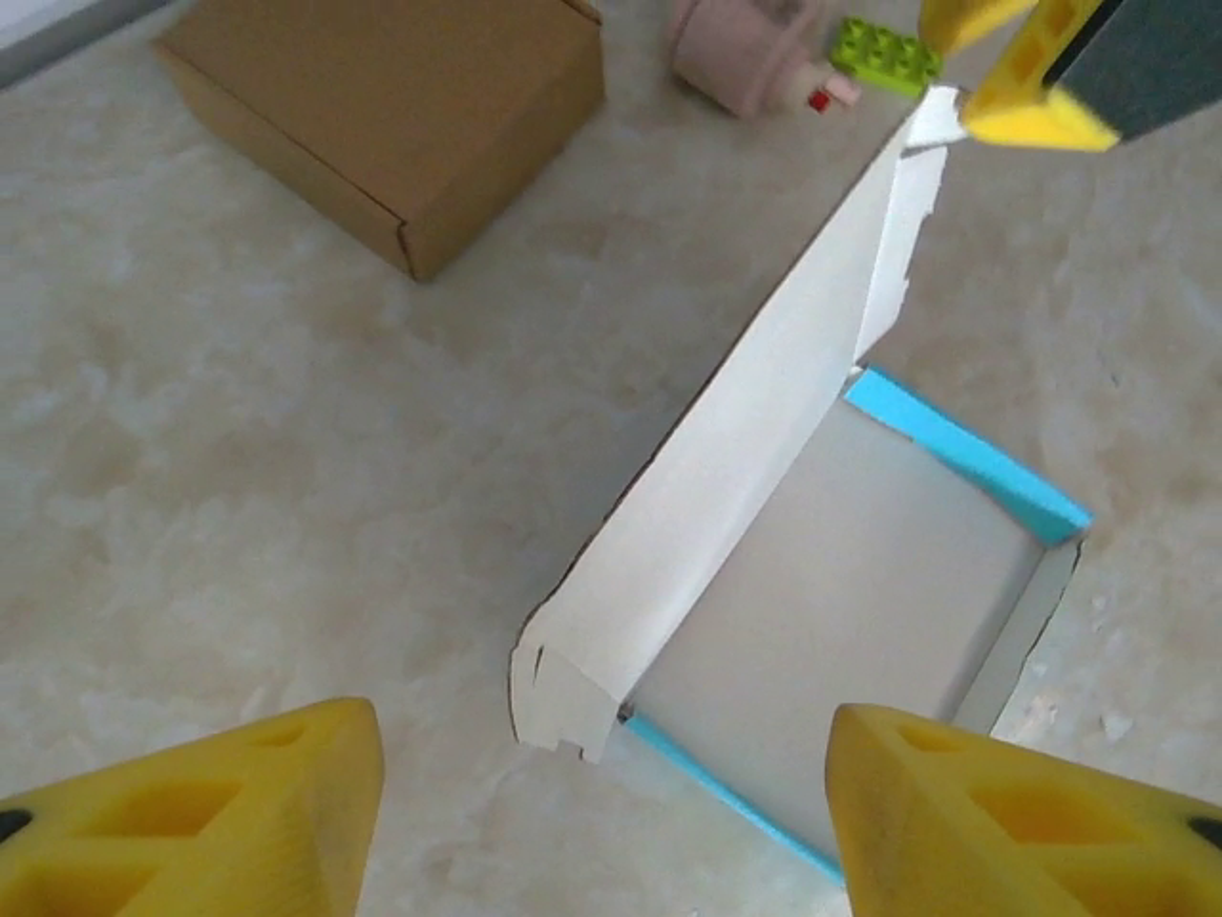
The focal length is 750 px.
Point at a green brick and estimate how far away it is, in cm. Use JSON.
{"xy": [883, 54], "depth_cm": 42.1}
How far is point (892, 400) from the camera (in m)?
0.36
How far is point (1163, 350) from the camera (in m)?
0.40
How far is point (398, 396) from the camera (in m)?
0.36
